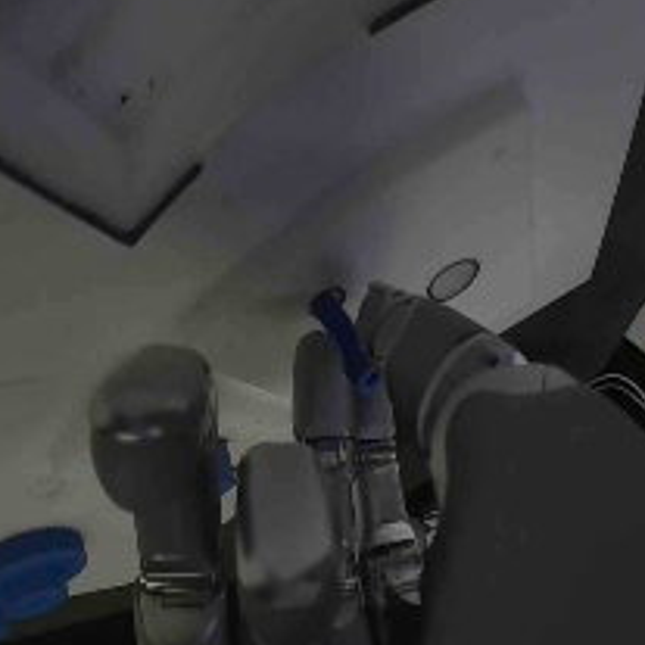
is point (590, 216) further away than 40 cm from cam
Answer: no
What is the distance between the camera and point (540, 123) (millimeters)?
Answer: I'd say 110 mm.
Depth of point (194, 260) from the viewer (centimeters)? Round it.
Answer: It's about 11 cm away.
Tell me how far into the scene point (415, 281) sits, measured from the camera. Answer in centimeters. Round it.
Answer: Roughly 15 cm.
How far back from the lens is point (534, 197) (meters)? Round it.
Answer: Maybe 0.14 m.
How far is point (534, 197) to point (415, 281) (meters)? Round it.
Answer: Roughly 0.05 m in a straight line.
